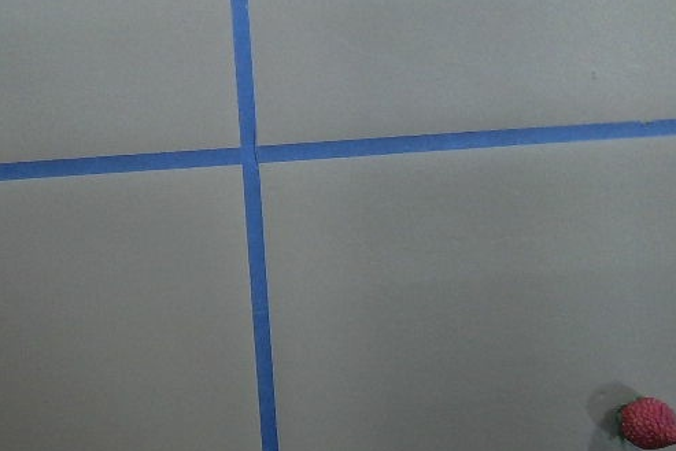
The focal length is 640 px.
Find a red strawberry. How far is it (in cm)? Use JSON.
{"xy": [649, 421], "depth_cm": 36.8}
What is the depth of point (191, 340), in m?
0.387
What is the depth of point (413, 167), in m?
0.379
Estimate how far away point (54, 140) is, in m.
0.376
